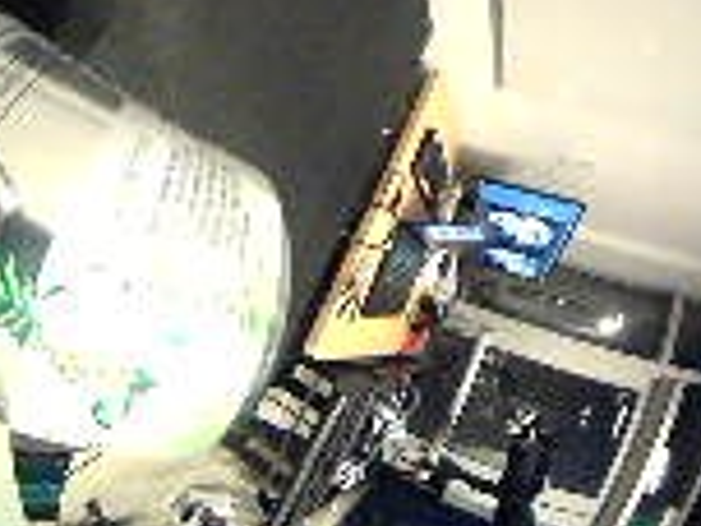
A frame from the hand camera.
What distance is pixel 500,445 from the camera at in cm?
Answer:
I'd say 222.0 cm.
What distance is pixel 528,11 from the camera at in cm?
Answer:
I'd say 54.1 cm.
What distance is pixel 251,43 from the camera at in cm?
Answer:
I'd say 32.0 cm.
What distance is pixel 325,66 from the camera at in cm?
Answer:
I'd say 43.0 cm.
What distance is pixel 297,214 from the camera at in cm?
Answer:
I'd say 49.6 cm.
